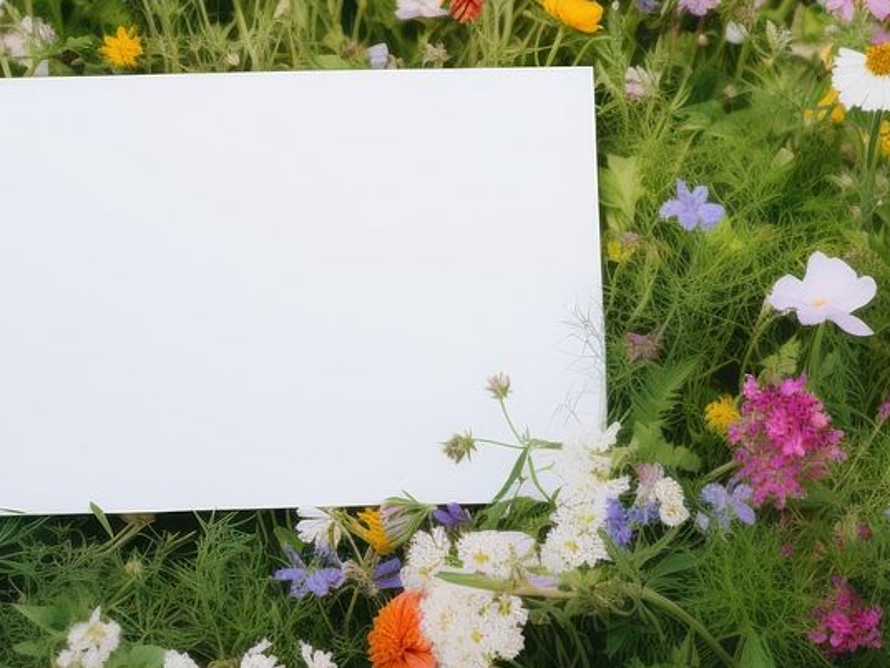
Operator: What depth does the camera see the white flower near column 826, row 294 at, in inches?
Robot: That's 21.8 in.
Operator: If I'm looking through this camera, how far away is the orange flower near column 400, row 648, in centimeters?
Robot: The depth is 52.7 cm.
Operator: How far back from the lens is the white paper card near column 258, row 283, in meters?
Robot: 0.588 m or so.
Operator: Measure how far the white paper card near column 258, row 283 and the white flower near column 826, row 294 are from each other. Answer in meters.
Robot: approx 0.188 m
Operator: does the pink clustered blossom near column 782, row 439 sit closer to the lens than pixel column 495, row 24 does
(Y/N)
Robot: Y
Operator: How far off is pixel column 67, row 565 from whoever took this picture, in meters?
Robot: Maybe 0.569 m.
